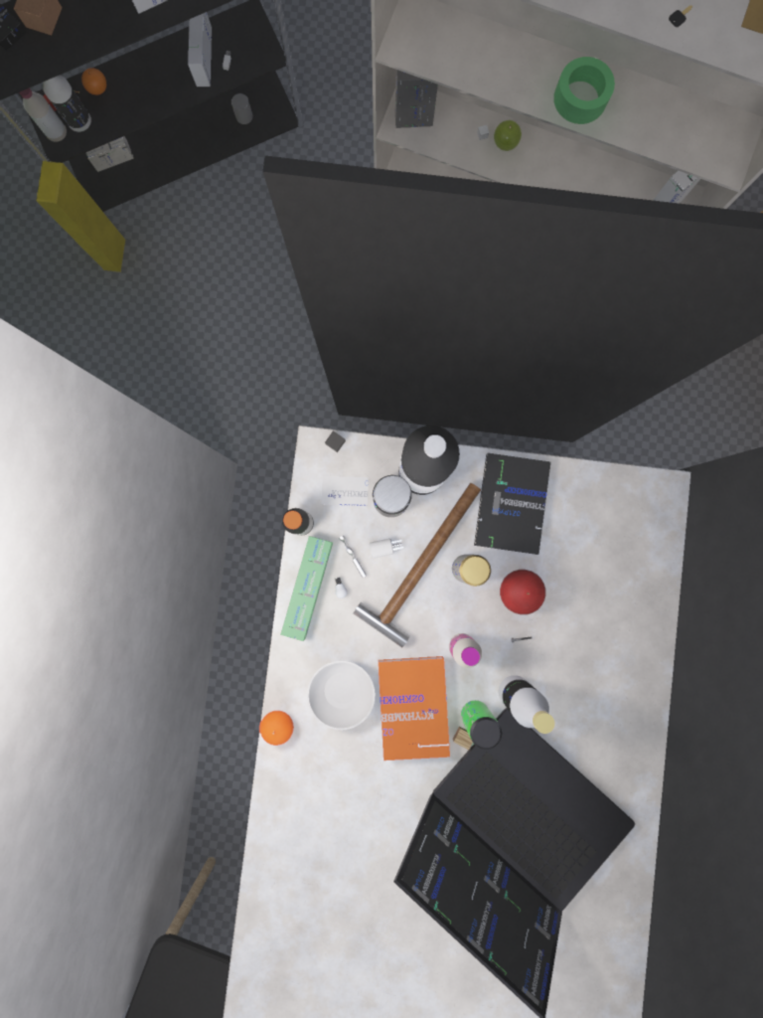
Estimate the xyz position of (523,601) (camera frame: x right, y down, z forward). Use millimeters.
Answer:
(247, 162, 1185)

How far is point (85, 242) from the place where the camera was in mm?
2035

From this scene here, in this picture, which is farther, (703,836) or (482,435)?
(482,435)

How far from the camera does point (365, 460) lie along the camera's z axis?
1274mm

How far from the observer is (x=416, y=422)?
218.4cm

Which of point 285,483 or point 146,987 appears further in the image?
point 285,483

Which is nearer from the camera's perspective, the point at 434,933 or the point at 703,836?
the point at 703,836

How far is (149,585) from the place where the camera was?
1495 millimetres

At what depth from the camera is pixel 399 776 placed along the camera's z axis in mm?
1237

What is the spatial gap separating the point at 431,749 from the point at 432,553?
34.9cm

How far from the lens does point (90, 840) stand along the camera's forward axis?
1.33 m

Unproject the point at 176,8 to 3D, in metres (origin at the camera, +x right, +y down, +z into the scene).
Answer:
(-0.514, -1.253, 1.700)

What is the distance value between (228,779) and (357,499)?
131.4 cm

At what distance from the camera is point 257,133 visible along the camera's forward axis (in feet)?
7.46

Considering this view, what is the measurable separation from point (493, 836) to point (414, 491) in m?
0.64

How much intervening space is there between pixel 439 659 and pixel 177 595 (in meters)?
0.79

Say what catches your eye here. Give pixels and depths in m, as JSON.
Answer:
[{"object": "plug", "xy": [382, 548], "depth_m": 1.236}, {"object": "cube", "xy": [335, 441], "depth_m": 1.249}]

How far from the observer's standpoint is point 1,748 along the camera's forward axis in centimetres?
95.5
